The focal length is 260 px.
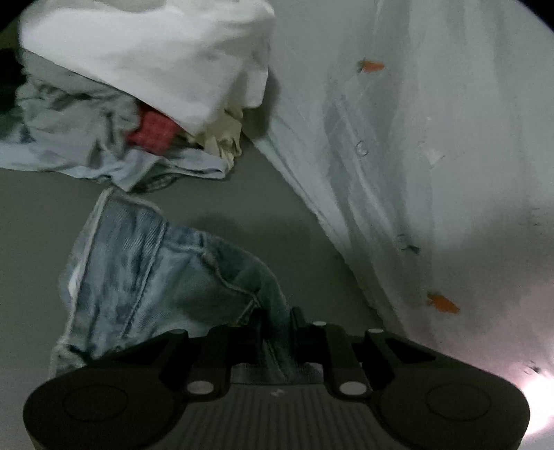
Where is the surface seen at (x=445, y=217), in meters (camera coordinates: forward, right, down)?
(0.384, 0.289, -0.057)

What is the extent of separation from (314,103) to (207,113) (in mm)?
299

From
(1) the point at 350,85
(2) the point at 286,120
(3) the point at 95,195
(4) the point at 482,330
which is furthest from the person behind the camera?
(2) the point at 286,120

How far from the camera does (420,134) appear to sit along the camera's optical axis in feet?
1.24

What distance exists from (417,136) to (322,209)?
25.5 centimetres

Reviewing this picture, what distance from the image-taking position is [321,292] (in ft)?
1.44

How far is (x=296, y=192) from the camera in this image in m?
0.57

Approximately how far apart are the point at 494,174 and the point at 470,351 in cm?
33.7

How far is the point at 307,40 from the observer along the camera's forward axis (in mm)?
445

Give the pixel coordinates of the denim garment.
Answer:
[146,273]

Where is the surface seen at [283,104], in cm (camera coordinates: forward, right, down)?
(52.1, 0.6, -33.3)

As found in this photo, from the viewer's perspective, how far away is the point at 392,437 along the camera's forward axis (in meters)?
0.04

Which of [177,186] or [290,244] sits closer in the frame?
[177,186]

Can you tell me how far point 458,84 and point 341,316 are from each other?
1.561 ft

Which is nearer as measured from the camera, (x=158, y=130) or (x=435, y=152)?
(x=158, y=130)

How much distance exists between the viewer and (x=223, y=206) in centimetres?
40.8

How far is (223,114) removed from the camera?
36.7cm

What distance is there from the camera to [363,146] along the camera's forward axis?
0.46m
